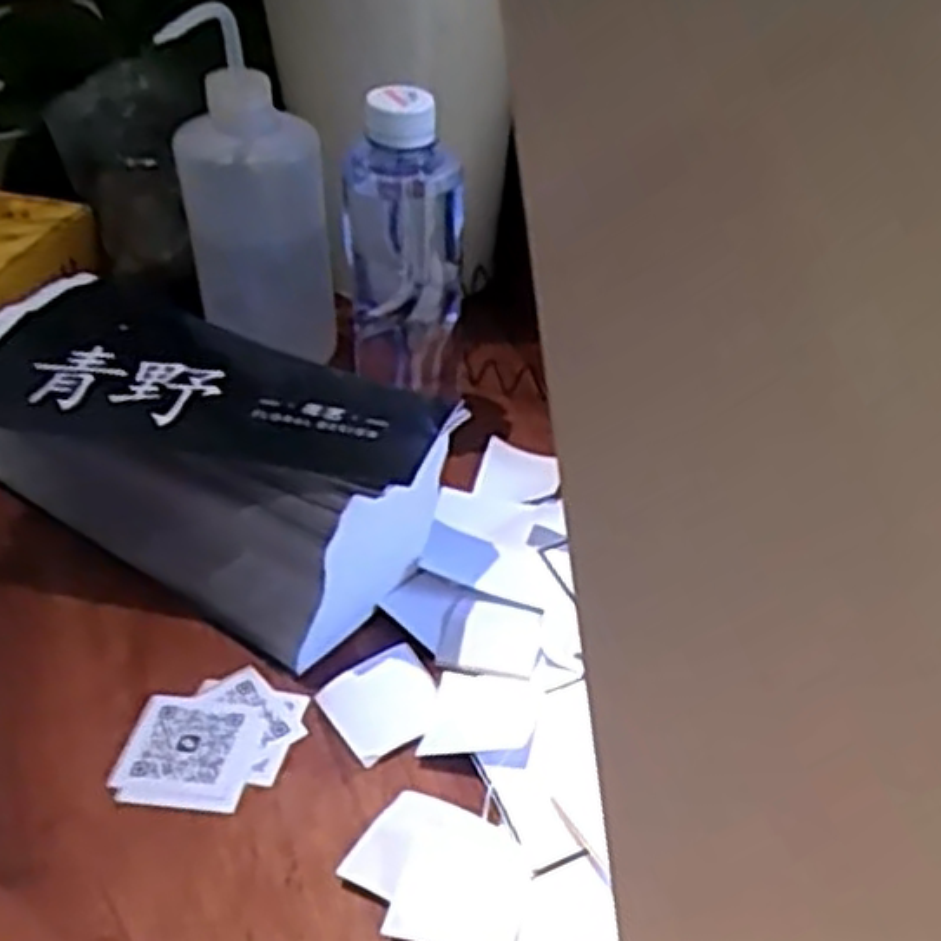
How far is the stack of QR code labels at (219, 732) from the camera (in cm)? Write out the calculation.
Opposite edges: (128, 738), (304, 737)
Real span ≈ 7.0 cm
Apparent span = √((304 − 128)² + (738 − 737)²) = 176 px
Focal length ≈ 1080 px
Distance = focal length × real span / apparent span = 1080 × 7.0 / 176 = 43.0 cm
